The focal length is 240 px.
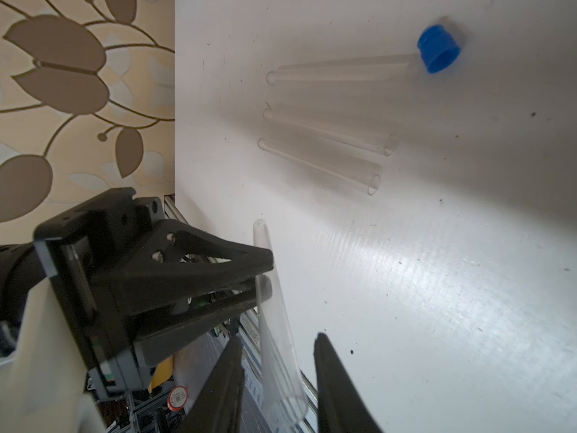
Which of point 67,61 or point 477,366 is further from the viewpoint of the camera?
point 67,61

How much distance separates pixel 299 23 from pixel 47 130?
1.699ft

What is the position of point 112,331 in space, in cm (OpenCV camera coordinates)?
(-8.5, 5.2, 11.2)

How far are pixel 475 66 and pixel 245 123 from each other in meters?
0.226

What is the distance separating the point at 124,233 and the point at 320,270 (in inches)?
6.55

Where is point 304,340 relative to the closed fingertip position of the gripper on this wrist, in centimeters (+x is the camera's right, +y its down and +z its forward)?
(2.2, 7.7, 17.1)

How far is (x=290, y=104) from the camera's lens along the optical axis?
0.236 metres

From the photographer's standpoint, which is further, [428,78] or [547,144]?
[428,78]

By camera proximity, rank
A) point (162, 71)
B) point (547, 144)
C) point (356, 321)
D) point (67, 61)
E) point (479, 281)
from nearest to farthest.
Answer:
point (547, 144), point (479, 281), point (356, 321), point (67, 61), point (162, 71)

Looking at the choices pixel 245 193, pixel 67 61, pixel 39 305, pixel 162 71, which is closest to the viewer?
pixel 39 305

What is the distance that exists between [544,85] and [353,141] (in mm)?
100

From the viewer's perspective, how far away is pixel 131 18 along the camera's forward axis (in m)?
0.446

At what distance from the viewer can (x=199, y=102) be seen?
1.283 feet

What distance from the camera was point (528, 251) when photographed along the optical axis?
131 millimetres

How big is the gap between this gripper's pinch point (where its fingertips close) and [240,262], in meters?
0.049

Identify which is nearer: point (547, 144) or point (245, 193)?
point (547, 144)

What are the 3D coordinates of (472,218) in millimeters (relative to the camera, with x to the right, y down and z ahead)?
(104, 1, 145)

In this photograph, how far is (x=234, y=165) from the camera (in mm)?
328

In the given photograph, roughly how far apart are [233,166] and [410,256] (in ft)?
0.793

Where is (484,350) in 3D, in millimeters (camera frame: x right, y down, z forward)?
(113, 72, 150)

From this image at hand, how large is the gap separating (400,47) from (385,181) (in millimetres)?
80

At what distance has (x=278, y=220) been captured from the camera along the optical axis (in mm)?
272

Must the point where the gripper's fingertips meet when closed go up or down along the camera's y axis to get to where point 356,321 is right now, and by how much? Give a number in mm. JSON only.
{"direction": "down", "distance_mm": 34}

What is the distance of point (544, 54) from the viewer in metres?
0.117

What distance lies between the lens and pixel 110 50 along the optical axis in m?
0.444

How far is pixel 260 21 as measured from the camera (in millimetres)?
254

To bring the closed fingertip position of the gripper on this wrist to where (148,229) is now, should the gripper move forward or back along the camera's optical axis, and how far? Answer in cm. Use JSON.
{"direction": "forward", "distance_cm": 5.1}
